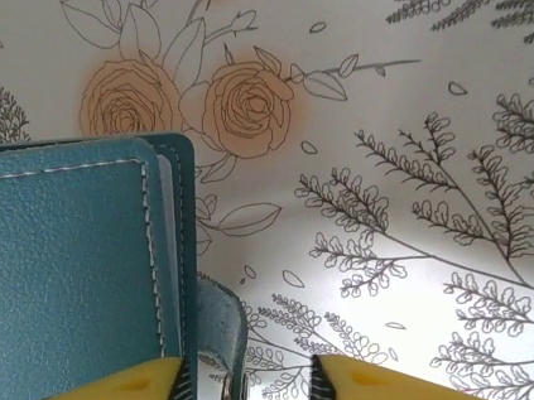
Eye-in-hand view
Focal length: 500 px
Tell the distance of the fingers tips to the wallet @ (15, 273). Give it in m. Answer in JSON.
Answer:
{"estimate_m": 0.047}
